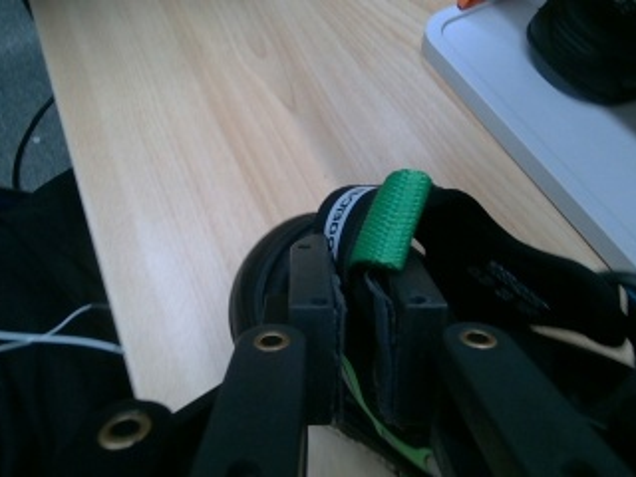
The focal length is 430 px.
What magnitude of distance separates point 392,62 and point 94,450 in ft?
0.84

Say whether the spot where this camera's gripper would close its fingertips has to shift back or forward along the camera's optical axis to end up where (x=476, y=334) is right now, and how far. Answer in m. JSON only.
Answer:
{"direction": "back", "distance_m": 0.042}

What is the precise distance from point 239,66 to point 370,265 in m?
0.21

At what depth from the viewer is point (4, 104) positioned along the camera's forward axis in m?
1.13

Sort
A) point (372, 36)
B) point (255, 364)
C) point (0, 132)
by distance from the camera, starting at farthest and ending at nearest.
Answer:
point (0, 132)
point (372, 36)
point (255, 364)

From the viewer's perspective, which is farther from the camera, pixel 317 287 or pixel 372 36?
pixel 372 36

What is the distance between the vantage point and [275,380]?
0.06 m

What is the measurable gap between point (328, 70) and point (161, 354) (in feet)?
0.60

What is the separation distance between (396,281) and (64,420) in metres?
0.23

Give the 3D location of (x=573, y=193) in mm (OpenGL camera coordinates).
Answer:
(119, 21, -203)

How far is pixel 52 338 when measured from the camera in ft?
0.81

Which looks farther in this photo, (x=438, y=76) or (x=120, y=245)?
(x=438, y=76)

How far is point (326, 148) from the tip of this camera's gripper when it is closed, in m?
0.13

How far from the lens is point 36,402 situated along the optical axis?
0.23 m

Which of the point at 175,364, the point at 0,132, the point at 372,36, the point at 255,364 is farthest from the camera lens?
the point at 0,132

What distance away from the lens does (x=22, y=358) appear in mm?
236

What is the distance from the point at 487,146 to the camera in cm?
22.9

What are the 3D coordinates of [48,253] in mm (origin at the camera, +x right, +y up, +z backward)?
(-186, -10, -294)

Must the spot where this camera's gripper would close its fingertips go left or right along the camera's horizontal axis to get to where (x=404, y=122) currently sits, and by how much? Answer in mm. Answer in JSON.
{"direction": "right", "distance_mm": 40}

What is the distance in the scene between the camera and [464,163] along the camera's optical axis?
0.23 metres

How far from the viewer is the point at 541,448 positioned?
49mm

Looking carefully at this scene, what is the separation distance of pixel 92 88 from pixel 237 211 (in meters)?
0.13

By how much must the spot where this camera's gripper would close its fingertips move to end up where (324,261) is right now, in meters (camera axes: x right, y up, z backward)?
(-0.006, 0.001, 0.016)

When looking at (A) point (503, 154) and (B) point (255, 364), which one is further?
(A) point (503, 154)

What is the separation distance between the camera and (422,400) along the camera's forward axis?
0.264 feet

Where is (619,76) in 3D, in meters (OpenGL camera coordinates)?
(0.149, 0.080, -0.215)

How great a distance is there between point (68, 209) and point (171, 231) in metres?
0.15
